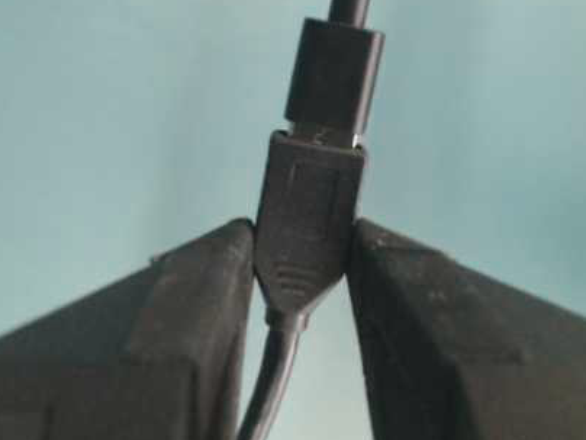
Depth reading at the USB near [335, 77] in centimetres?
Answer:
15.4 cm.
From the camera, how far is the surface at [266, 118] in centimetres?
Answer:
26.2 cm.
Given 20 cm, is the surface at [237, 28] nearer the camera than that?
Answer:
No.
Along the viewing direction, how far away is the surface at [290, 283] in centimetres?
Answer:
15.6 cm.
